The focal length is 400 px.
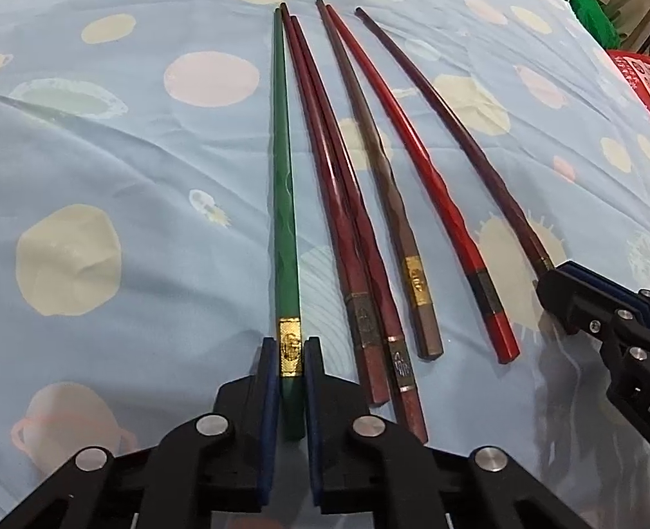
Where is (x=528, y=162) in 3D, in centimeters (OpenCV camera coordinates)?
(11.9, -5.7, 20.3)

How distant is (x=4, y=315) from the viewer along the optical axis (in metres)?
0.11

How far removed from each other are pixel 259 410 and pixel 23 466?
88 millimetres

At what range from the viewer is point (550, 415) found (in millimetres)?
140

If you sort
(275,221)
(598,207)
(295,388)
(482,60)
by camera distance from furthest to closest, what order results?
(482,60), (598,207), (275,221), (295,388)

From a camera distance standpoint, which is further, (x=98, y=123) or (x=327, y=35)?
(x=327, y=35)

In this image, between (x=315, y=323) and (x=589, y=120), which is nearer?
(x=315, y=323)

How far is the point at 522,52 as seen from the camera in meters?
0.27

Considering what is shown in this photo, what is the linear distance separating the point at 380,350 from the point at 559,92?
0.878 feet

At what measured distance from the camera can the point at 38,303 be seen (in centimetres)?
11.3

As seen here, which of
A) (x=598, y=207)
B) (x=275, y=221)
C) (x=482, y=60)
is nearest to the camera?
(x=275, y=221)

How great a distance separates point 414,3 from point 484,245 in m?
0.22

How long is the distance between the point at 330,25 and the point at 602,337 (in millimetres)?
224

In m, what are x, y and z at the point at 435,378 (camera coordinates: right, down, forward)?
(0.041, 0.041, 0.136)

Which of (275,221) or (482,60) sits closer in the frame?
(275,221)

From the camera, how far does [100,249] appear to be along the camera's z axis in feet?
0.42

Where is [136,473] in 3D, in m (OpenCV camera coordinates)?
(-0.036, 0.041, 0.063)

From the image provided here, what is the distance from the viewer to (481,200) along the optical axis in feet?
0.59

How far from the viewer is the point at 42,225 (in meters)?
0.12

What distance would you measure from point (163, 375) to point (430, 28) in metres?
0.28

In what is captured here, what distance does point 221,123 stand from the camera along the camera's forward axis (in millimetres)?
164

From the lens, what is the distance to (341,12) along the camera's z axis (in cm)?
22.8

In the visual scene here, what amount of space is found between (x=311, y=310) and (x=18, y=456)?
0.12 meters
